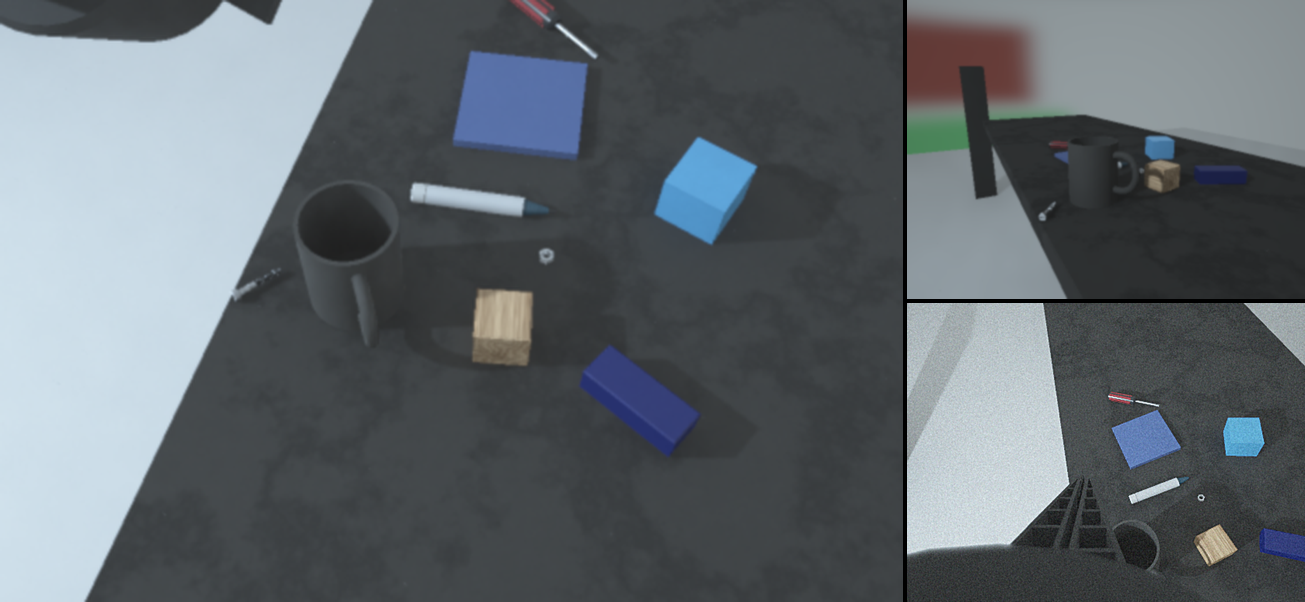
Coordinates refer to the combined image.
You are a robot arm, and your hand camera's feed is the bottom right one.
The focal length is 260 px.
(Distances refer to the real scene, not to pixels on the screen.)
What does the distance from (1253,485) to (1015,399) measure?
5.935ft

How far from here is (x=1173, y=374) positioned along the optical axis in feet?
1.95

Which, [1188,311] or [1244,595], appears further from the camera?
[1188,311]

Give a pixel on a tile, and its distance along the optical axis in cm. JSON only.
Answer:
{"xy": [1145, 439], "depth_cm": 50.7}

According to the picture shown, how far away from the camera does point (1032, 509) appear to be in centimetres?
144.3

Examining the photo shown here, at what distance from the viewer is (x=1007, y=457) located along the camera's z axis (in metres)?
1.66

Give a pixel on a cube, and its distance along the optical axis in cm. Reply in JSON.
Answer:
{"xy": [1214, 545], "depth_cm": 36.1}

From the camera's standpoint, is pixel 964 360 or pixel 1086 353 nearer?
pixel 1086 353

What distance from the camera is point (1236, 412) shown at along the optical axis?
512 mm

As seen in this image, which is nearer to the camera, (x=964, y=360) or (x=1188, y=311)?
(x=1188, y=311)

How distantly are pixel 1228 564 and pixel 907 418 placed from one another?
2.43 meters

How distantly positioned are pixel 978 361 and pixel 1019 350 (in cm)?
37.7

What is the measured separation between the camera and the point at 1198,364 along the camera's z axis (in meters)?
0.60

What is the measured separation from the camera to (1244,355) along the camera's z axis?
0.58m

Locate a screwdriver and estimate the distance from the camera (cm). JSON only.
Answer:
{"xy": [1126, 399], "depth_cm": 55.9}

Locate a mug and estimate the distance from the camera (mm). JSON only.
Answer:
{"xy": [1139, 545], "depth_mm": 411}

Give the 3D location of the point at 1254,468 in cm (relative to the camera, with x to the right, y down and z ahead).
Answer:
(25.2, 2.7, 44.7)

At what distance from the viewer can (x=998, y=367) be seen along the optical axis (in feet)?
7.15

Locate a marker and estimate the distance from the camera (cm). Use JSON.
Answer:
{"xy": [1157, 489], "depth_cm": 44.3}

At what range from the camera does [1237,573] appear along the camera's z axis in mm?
372

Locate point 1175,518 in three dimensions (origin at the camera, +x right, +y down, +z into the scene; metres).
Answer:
(0.112, 0.107, 0.427)

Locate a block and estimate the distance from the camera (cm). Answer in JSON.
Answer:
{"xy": [1282, 544], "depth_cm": 35.9}

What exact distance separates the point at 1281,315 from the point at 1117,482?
2.16m
